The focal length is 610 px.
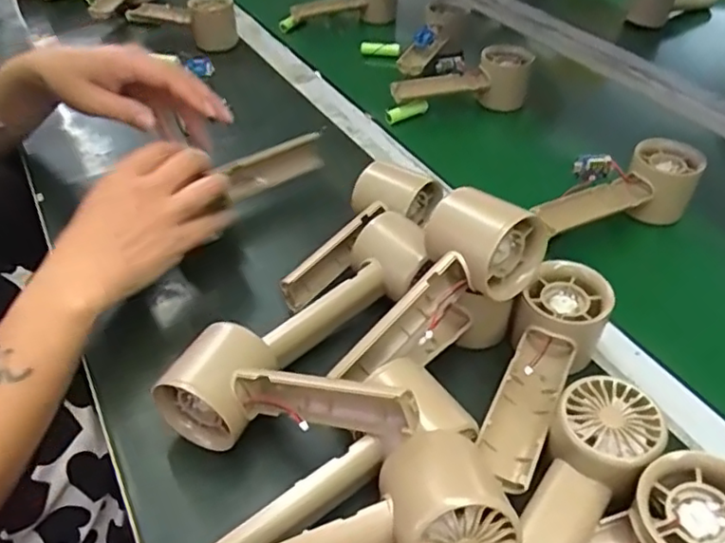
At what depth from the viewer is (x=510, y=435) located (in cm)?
35.1

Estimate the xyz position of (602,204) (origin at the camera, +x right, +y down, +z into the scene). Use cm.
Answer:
(20.1, -5.6, 51.2)

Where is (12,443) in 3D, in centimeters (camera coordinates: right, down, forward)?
(-20.7, 10.2, 36.3)

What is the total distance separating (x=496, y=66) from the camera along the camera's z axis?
2.209ft

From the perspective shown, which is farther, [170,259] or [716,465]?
[170,259]

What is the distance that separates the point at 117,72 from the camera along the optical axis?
1.629 feet

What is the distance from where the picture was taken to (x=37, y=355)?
36.9 cm

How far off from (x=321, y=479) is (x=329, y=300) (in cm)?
13.0

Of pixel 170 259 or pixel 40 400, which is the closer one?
pixel 40 400

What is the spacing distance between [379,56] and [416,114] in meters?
0.149

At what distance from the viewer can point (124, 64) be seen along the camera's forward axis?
0.492 m

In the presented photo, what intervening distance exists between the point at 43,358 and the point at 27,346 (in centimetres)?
1.2

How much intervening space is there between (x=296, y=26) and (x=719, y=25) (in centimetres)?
98.3

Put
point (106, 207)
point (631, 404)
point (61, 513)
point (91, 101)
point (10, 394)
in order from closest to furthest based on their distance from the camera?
point (631, 404), point (10, 394), point (106, 207), point (91, 101), point (61, 513)

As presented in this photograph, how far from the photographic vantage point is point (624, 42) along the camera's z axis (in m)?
0.934

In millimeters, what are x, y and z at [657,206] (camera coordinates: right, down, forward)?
(258, -57, 536)

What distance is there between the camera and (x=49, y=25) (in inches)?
36.04

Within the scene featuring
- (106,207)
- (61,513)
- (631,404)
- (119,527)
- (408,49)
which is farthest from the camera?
(408,49)

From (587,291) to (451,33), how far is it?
19.06 inches

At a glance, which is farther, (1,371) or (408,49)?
(408,49)

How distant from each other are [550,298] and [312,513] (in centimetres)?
20.1

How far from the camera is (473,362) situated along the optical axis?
16.91 inches

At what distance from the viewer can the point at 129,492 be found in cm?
34.7
